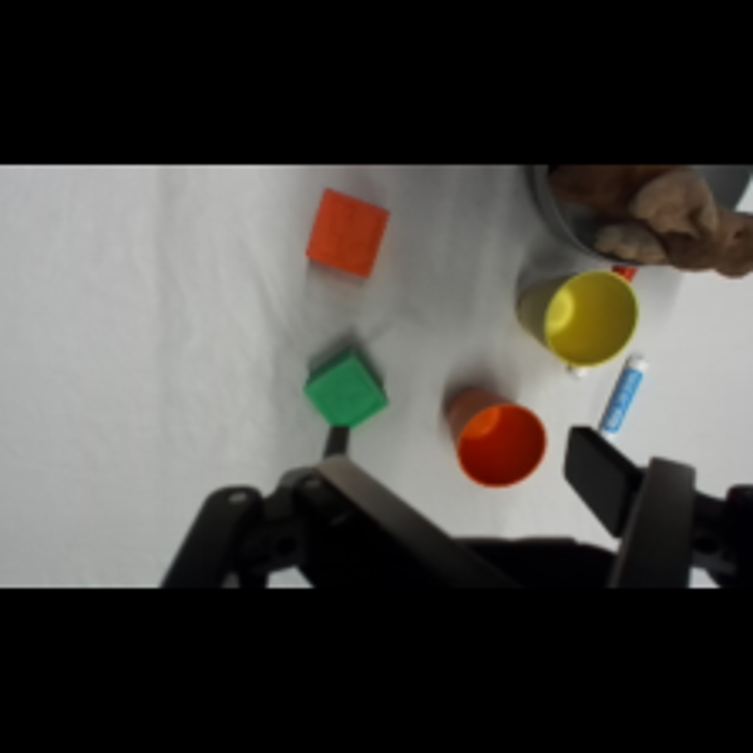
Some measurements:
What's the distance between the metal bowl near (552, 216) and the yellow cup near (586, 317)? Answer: About 4.2 inches
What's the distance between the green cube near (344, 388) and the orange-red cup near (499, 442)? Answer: About 6.8 inches
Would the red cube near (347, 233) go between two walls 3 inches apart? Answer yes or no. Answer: Yes
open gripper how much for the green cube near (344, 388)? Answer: About 2.5 inches
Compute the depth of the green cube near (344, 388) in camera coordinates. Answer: About 14.4 inches
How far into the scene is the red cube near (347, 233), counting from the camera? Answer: About 13.1 inches
